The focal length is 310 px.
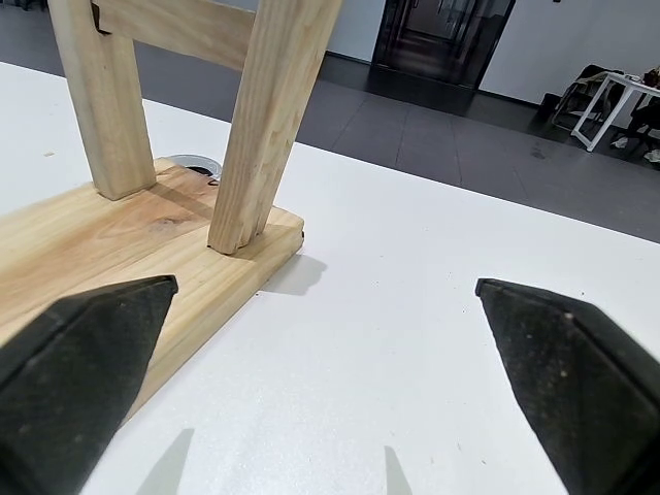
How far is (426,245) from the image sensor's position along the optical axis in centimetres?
27.9

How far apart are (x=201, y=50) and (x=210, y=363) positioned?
158 mm

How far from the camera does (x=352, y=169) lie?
0.363m

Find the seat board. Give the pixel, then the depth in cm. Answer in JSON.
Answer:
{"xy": [104, 237], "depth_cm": 18.7}

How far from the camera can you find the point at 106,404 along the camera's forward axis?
0.217ft

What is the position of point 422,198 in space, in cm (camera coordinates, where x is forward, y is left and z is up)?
(34.3, -10.3, 7.4)

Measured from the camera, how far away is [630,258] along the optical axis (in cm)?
32.4

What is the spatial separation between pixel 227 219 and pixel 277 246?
1.71 inches

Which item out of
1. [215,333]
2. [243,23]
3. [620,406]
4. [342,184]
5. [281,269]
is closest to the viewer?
[620,406]

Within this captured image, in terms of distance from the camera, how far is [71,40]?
165 mm

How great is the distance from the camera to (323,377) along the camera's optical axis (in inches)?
6.73

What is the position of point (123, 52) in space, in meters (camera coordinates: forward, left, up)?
(0.185, 0.122, 0.127)

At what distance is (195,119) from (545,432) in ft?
1.424

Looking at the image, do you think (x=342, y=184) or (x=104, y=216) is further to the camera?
(x=342, y=184)

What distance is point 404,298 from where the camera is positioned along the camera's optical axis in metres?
0.226

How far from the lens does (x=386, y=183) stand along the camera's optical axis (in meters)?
0.356

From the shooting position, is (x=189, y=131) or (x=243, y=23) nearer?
(x=243, y=23)

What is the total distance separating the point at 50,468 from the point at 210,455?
0.099 m

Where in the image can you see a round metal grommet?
[191, 164]
